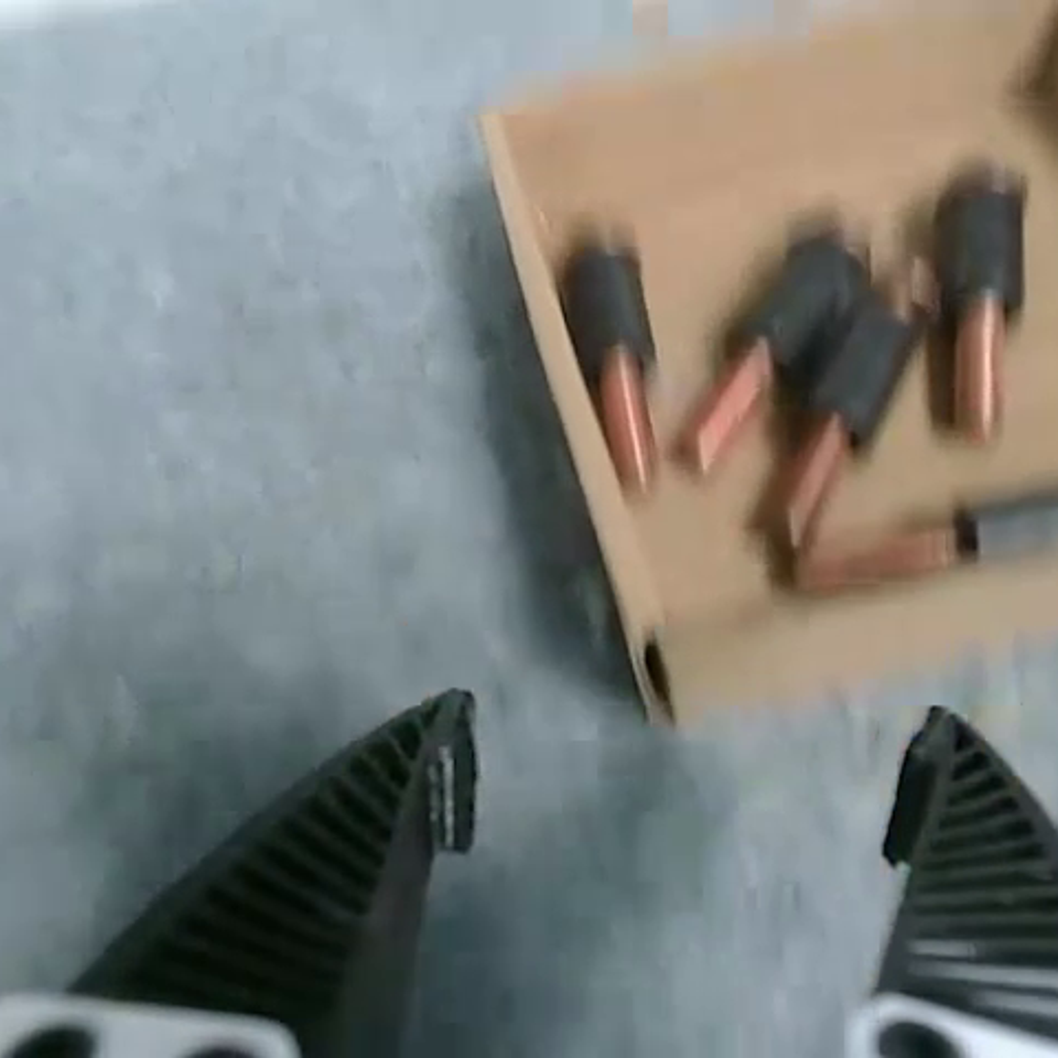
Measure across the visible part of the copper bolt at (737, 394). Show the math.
Physical span: about 3.0 cm
Endpoints: (686, 462), (768, 355)
Apparent span = sqrt((768 - 686)^2 + (462 - 355)^2) = 135 px
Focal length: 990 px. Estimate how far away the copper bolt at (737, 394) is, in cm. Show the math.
Depth = focal length * physical span / apparent span = 990 * 3.0 / 135 = 22.0 cm
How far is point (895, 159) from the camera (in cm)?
25.8
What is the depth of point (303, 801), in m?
0.100
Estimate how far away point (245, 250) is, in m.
0.283
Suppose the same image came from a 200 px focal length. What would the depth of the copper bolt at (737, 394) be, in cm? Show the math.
Depth = focal length * physical span / apparent span = 200 * 3.0 / 135 = 4.4 cm
